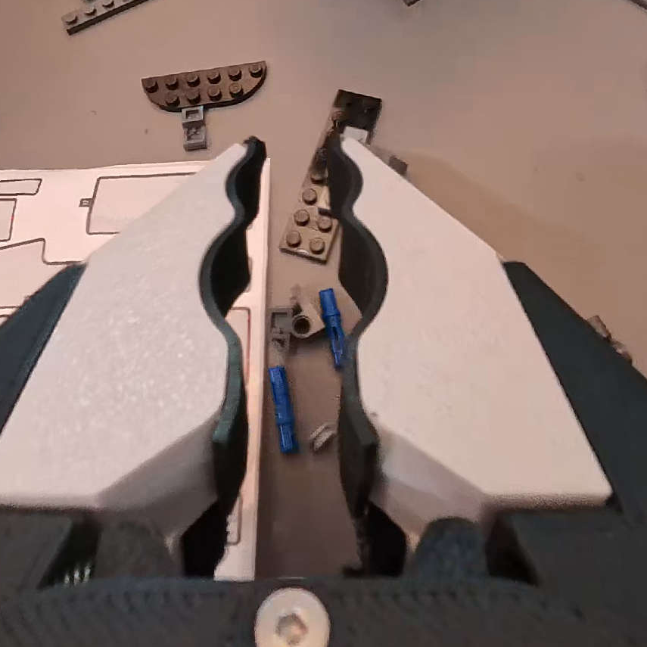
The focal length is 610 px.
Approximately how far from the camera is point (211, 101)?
0.210 m

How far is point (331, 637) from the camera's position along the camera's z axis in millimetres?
55

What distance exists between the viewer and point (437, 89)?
0.210m

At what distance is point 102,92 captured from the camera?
0.217 m

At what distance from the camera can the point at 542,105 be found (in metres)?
0.206

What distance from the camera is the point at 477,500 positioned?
0.068 m

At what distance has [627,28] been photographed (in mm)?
211

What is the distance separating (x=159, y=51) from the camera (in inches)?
8.67

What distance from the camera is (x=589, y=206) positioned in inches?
7.75
